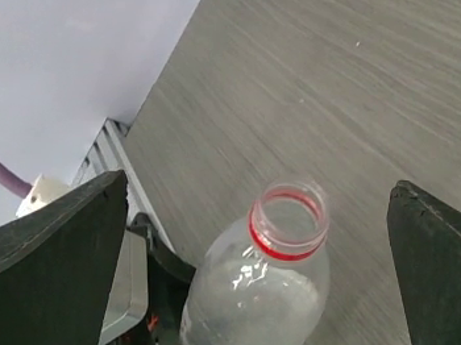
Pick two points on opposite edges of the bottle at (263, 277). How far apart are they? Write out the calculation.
True span ≈ 6.1 cm
Opposite edges: (205, 260), (326, 296)
Span in pixels = sqrt((326 - 205)^2 + (296 - 260)^2) = 126 px
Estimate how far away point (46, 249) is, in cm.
9.6
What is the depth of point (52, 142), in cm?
75.9
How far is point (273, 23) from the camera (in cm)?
53.5
